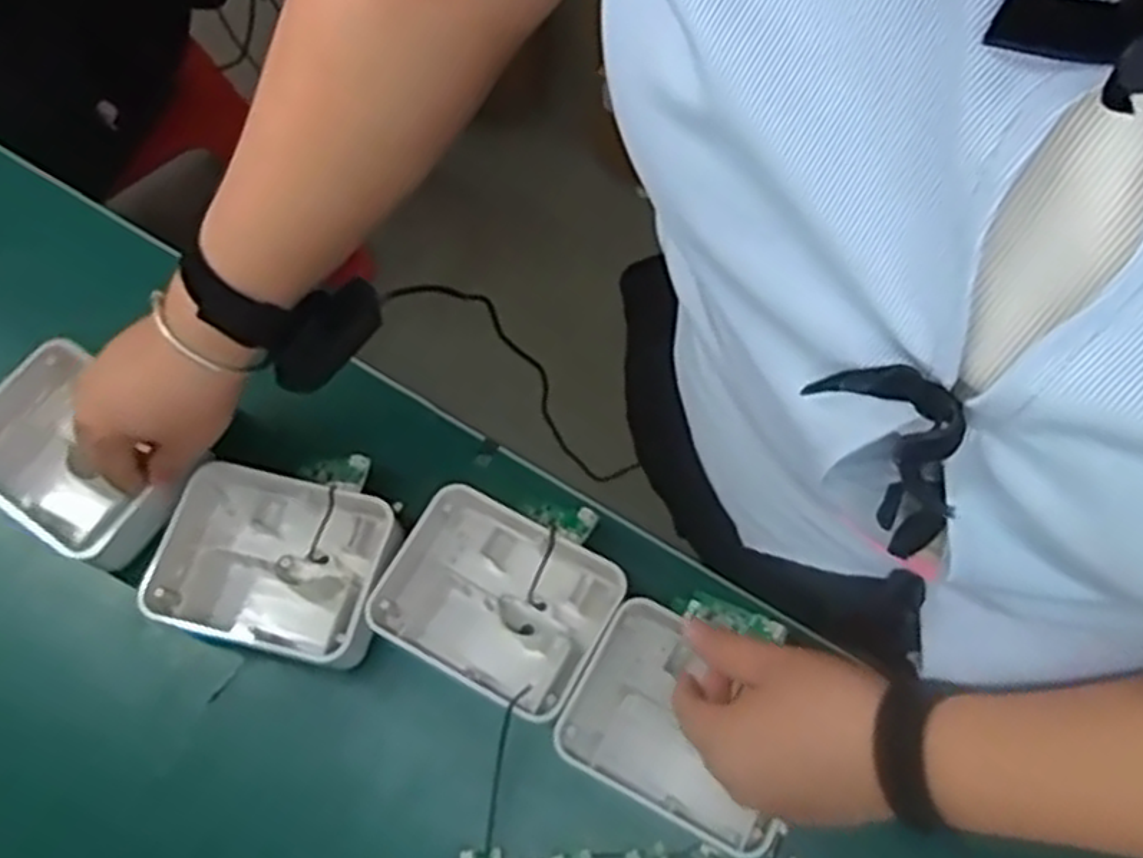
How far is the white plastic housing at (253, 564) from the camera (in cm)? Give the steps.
Edges: (140, 581), (371, 641)
Physical span ≈ 14.4 cm
Span in pixels = √((371 - 140)² + (641 - 581)²) = 239 px
Focal length ≈ 940 px
Depth = focal length · physical span / span in pixels = 940 · 14.4 / 239 = 56.6 cm
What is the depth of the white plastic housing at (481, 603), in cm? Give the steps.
Edges: (401, 545), (592, 651)
Physical span ≈ 13.1 cm
Span in pixels = √((592 - 401)² + (651 - 545)²) = 218 px
Depth = focal length · physical span / span in pixels = 940 · 13.1 / 218 = 56.5 cm
